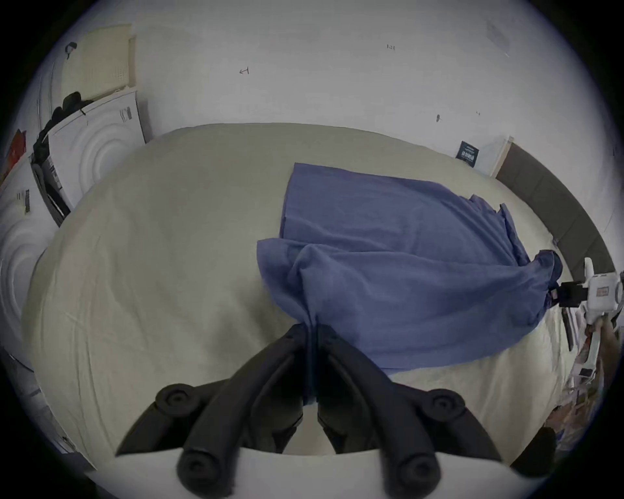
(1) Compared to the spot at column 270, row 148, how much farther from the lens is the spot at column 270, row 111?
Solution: 0.265 m
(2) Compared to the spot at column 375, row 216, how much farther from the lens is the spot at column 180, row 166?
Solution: 0.098 m
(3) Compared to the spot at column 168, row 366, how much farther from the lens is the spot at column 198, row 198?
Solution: 0.151 m
